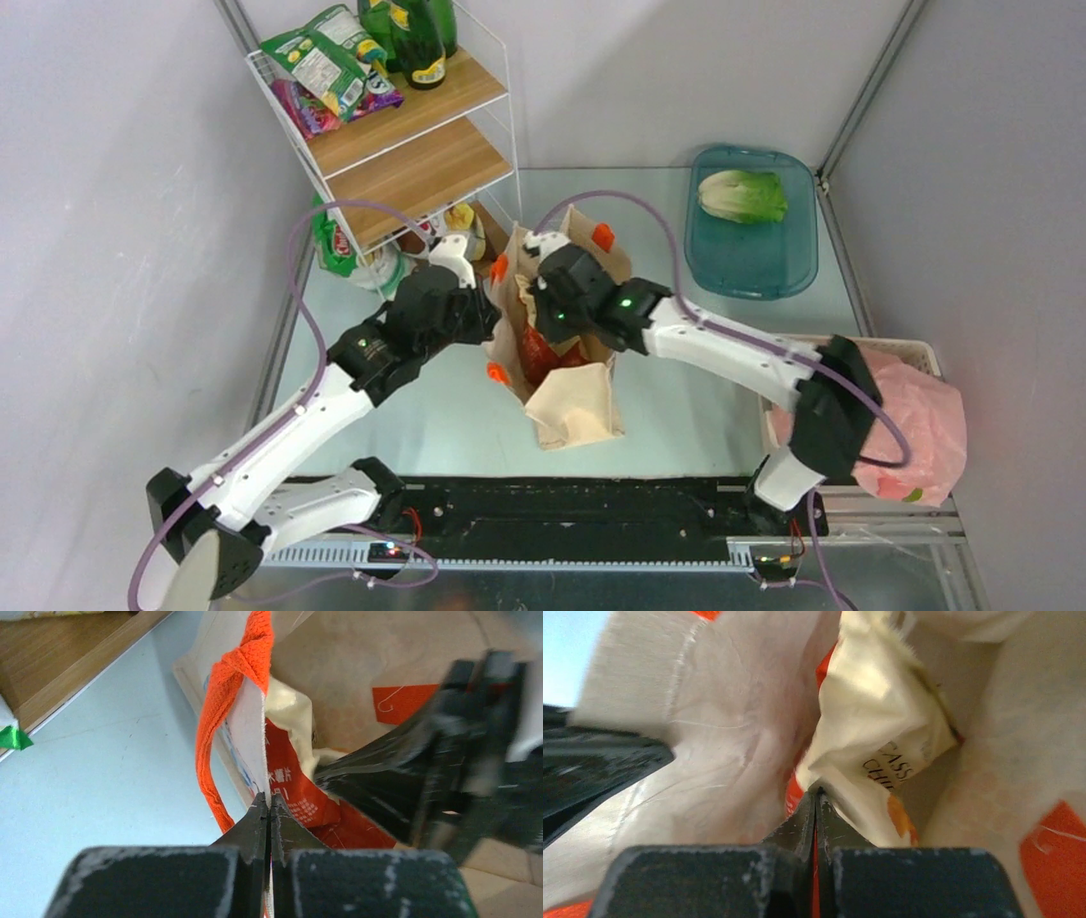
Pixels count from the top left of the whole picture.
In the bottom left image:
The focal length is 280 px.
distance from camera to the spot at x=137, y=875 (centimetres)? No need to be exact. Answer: It's about 3 cm away.
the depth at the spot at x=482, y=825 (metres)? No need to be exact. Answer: About 0.12 m from the camera.
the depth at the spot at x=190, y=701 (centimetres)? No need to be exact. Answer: 34 cm from the camera.
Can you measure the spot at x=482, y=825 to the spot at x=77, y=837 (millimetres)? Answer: Close to 350 mm.
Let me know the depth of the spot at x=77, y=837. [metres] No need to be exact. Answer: Estimated at 0.29 m.
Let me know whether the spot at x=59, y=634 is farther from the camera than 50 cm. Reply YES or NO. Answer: NO.
